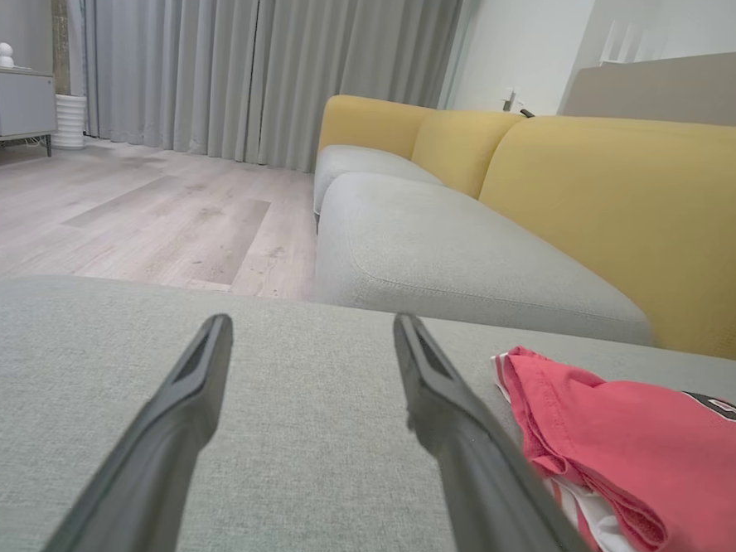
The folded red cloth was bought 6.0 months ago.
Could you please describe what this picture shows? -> A gripper is held over a grey cushioned surface with a folded red cloth on it, in a room with a yellow and grey sofa, a wooden floor and grey curtains.
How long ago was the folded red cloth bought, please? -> 6.0 months ago
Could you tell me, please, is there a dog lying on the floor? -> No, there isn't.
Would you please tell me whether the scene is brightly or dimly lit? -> Brightly lit
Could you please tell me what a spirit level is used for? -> It is used to check whether a surface is perfectly horizontal or vertical.
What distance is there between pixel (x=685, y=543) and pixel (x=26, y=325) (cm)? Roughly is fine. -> 43
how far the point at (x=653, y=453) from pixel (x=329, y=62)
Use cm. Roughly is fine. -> 365
